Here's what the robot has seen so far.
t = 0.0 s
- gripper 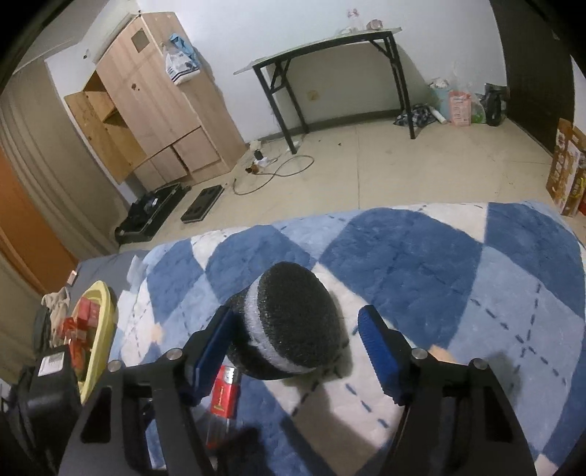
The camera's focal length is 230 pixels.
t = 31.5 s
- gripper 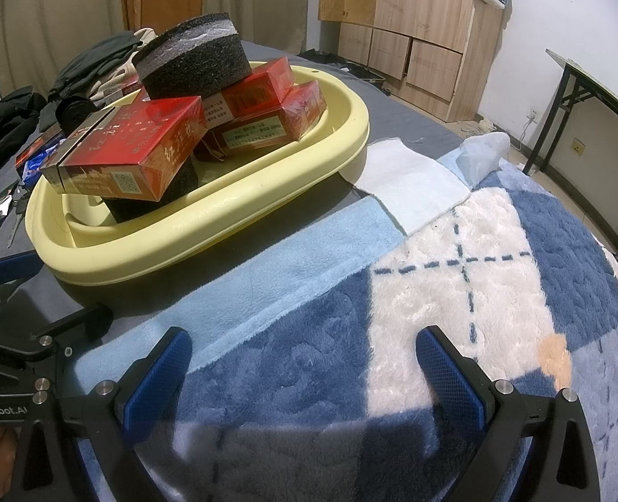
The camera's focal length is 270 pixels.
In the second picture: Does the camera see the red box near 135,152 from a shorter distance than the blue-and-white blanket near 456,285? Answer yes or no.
Yes
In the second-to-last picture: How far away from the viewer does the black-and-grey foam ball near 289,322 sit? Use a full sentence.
Along the camera's viewing axis, the black-and-grey foam ball near 289,322 is 11.6 cm out.
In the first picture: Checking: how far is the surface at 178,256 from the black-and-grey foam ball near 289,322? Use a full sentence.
A string stretched from the surface at 178,256 to the black-and-grey foam ball near 289,322 would measure 25.4 cm.
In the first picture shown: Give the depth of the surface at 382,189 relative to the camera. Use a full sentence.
The depth at the surface at 382,189 is 96.0 cm.
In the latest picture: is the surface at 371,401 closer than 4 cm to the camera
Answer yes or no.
No
